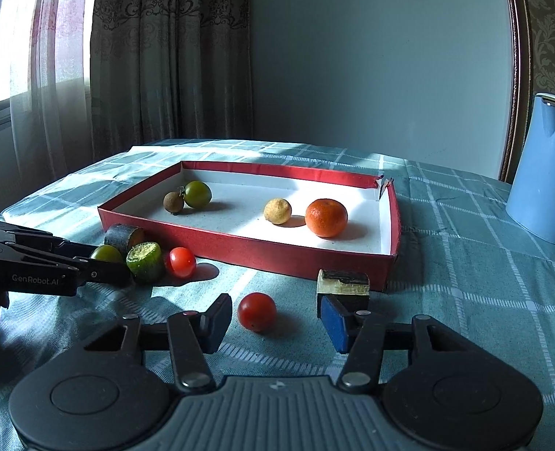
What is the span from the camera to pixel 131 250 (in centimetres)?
21.5

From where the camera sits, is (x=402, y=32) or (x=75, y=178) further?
(x=402, y=32)

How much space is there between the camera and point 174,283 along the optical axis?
0.217 meters

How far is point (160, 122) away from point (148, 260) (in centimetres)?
93.6

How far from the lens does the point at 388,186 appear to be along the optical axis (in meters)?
0.334

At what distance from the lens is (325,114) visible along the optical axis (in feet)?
3.769

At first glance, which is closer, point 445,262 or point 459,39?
point 445,262

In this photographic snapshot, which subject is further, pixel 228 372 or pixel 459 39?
pixel 459 39

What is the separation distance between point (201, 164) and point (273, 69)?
3.426 feet

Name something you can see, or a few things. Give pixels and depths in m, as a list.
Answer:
- red cherry tomato (256, 311): 0.169 m
- dark chunk (343, 283): 0.174 m

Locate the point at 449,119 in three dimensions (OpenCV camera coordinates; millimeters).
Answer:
(654, -411, 836)

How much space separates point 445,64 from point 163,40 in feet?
3.567

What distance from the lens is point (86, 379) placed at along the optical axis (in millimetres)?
45

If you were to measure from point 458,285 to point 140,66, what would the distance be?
3.753 ft

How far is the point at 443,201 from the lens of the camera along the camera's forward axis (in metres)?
0.371

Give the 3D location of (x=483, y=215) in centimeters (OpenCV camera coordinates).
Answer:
(31.9, -1.9, 33.6)

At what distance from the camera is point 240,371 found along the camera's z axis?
5.53 inches

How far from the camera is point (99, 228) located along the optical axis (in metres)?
0.295
